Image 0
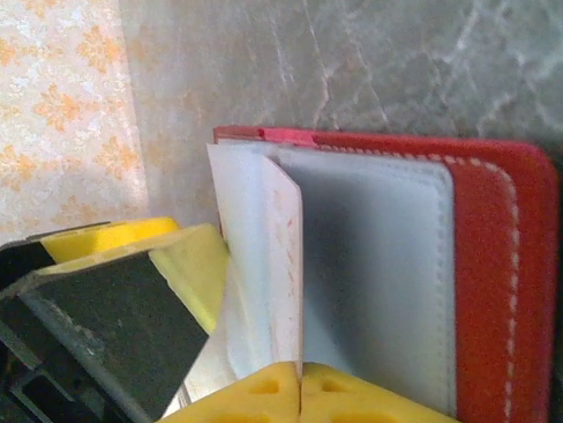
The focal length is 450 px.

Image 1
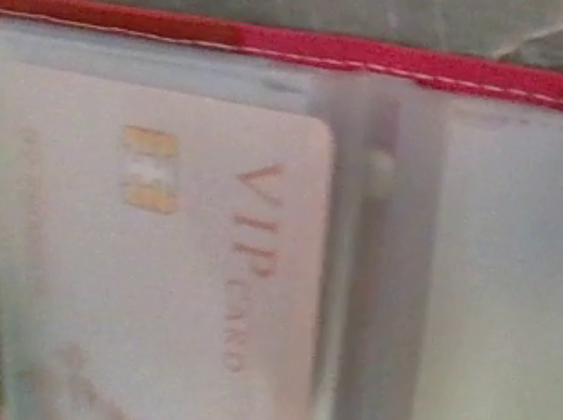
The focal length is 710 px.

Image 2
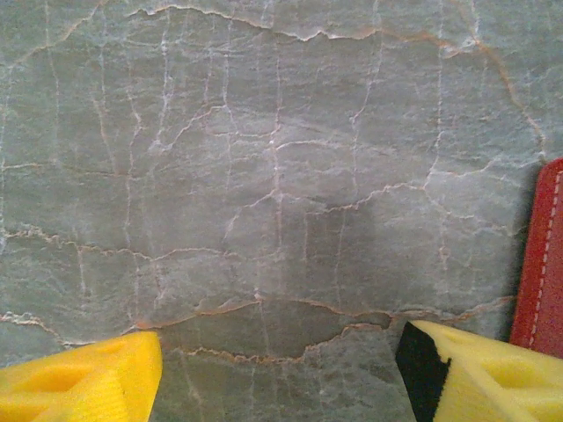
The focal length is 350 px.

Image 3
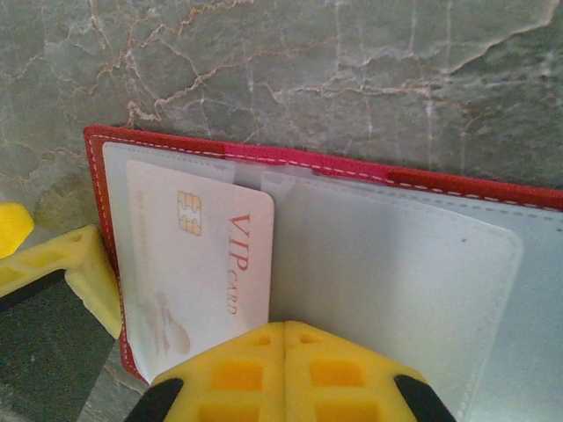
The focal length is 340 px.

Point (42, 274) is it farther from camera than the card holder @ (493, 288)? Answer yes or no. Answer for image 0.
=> Yes
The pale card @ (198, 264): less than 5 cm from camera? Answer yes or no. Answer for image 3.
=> No
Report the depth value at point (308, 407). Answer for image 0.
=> 7.2 cm
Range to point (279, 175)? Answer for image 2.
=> 10.0 cm
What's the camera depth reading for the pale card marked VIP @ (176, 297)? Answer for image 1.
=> 10.8 cm
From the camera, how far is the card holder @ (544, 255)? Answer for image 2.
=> 8.6 cm
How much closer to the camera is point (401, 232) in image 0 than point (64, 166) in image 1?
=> 3.9 cm
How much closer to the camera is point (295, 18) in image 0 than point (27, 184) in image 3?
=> 4.4 cm
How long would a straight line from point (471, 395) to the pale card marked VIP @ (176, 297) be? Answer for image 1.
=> 4.5 cm
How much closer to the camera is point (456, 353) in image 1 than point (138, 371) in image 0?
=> 4.9 cm
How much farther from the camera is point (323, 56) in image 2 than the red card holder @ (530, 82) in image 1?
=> 2.1 cm
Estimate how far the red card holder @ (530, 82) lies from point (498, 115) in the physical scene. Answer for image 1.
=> 0.5 cm
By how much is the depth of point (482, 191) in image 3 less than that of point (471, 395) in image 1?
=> 2.5 cm
